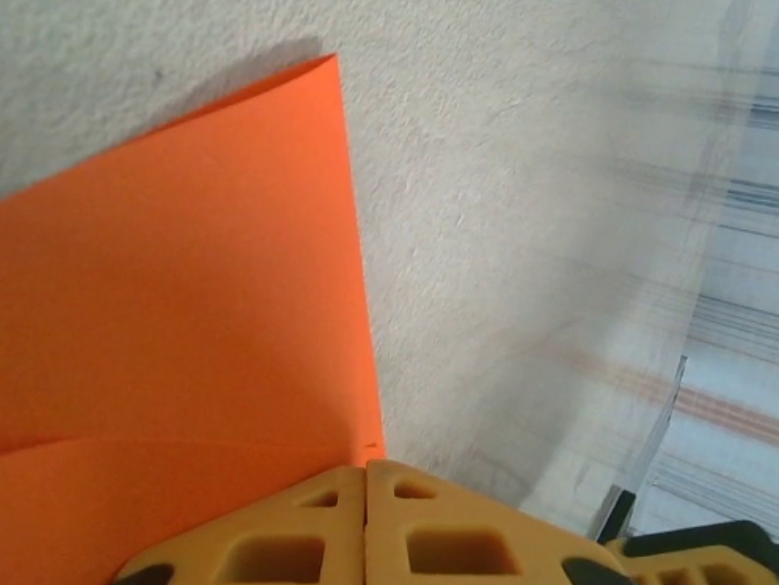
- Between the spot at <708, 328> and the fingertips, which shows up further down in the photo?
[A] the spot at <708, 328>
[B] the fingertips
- B
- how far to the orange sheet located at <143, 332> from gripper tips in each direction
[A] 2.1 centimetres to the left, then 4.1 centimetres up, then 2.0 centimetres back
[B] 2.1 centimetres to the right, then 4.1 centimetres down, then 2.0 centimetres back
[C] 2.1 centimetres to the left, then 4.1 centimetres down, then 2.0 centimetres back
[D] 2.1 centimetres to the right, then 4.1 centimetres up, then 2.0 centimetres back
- A
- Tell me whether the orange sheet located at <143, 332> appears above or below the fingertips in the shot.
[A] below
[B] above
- B
